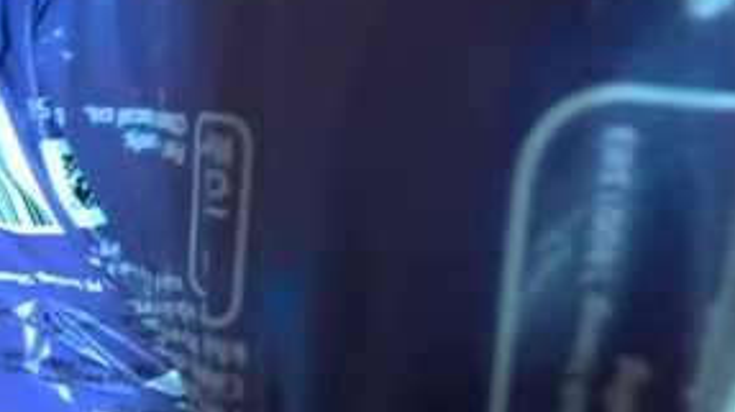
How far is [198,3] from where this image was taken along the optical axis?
63mm

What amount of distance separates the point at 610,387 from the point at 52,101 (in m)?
0.050

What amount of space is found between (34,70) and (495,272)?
1.71 inches

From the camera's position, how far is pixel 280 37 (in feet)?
0.194

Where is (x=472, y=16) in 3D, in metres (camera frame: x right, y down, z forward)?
(0.007, -0.012, 0.053)

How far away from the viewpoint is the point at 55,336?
85 mm

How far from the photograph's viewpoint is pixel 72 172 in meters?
0.073

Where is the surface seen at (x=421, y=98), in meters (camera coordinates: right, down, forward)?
(0.004, -0.007, 0.054)

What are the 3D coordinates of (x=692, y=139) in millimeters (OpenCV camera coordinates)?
(20, -4, 52)

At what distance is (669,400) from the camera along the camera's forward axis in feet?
0.182

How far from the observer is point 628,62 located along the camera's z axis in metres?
0.050

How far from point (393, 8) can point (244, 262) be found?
0.021 metres

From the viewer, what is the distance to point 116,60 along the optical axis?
6.7 centimetres

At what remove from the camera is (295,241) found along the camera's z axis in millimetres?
59

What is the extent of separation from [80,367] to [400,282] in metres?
0.045

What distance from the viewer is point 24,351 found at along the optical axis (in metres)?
0.089
